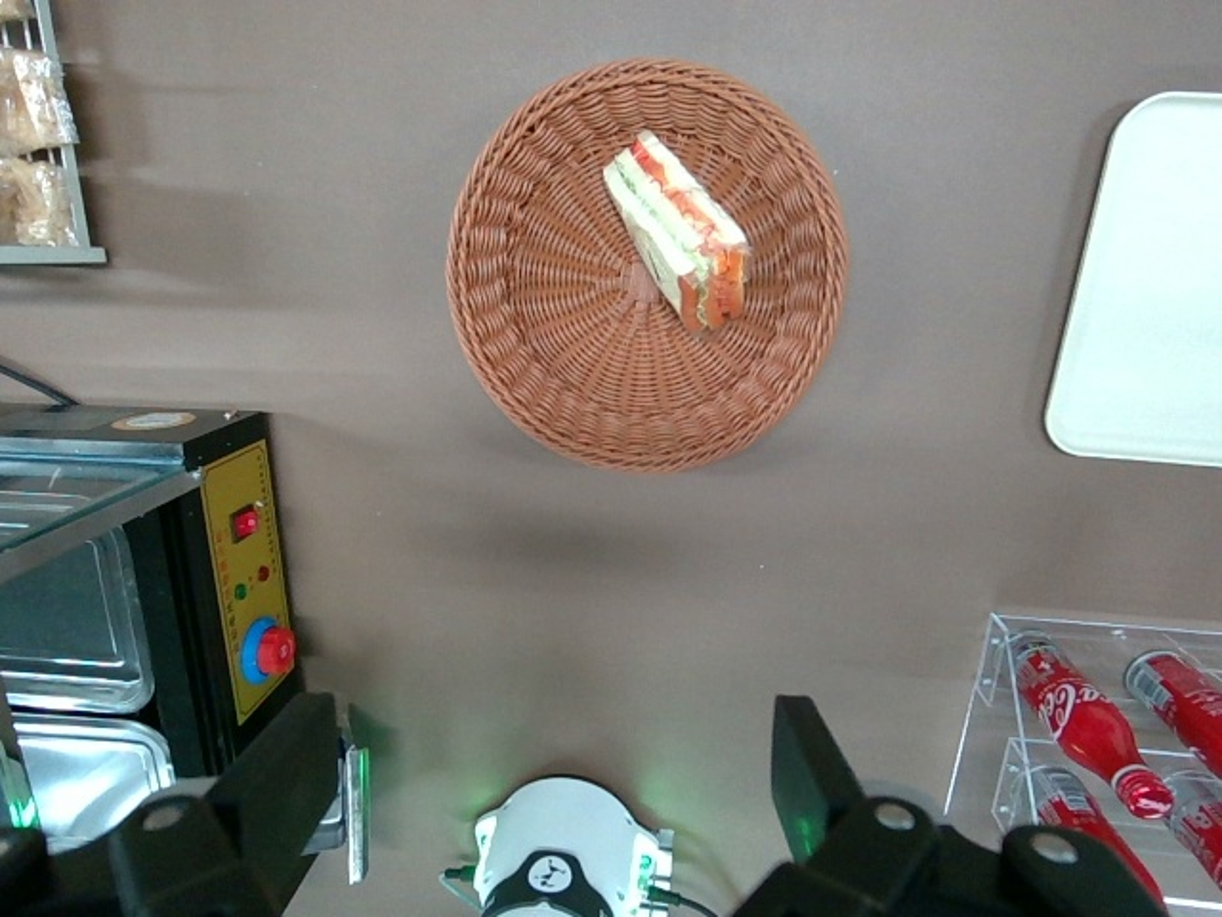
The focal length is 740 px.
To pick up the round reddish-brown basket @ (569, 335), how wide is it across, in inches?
about 11.4 in
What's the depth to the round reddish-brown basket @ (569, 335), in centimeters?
about 60.3 cm
